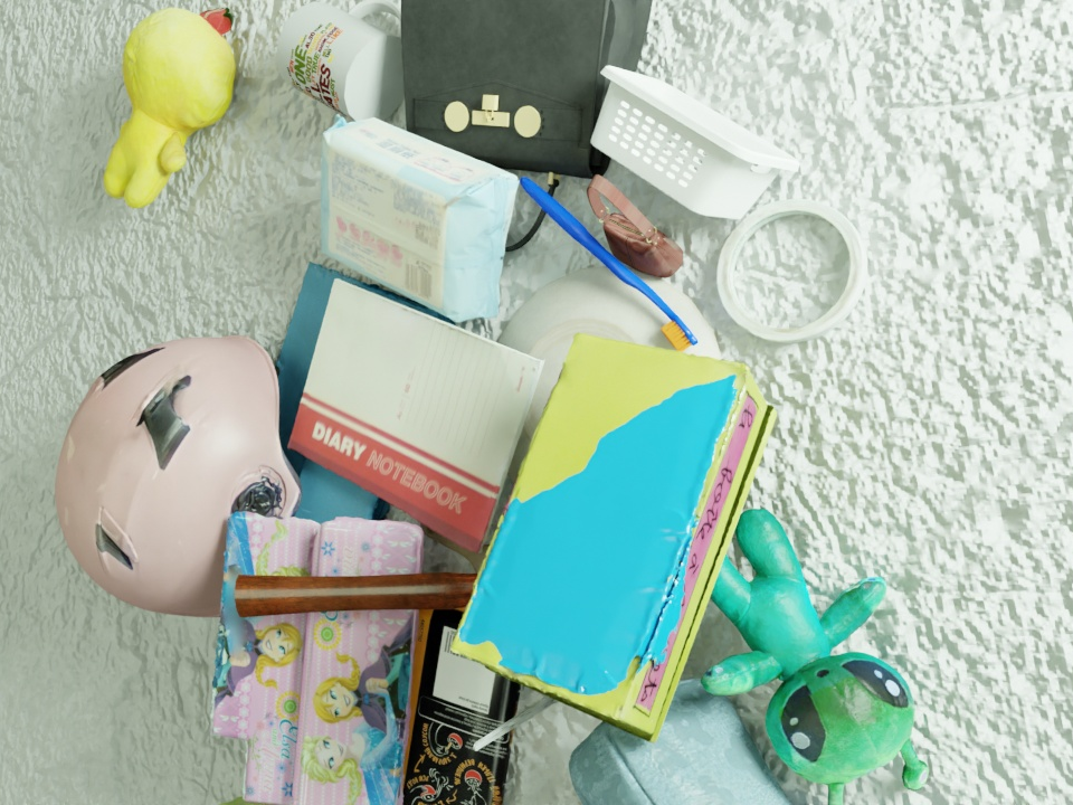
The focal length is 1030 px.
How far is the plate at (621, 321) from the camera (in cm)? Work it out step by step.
Edges: (524, 429), (719, 344)
Actual span across the view ≈ 15.3 cm
Span in the image = √((719 - 524)² + (429 - 344)²) = 213 px
Distance = focal length · actual span / span in the image = 1030 · 15.3 / 213 = 74.0 cm
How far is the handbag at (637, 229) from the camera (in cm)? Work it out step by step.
Edges: (586, 190), (674, 273)
Actual span across the view ≈ 8.0 cm
Span in the image = √((674 - 586)² + (273 - 190)²) = 121 px
Distance = focal length · actual span / span in the image = 1030 · 8.0 / 121 = 68.1 cm
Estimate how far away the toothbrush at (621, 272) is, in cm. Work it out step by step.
Edges: (526, 177), (691, 346)
Actual span across the view ≈ 16.5 cm
Span in the image = √((691 - 526)² + (346 - 177)²) = 236 px
Distance = focal length · actual span / span in the image = 1030 · 16.5 / 236 = 72.0 cm
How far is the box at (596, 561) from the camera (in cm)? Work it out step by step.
Edges: (688, 354), (559, 700)
Actual span across the view ≈ 22.5 cm
Span in the image = √((688 - 559)² + (700 - 354)²) = 369 px
Distance = focal length · actual span / span in the image = 1030 · 22.5 / 369 = 62.8 cm
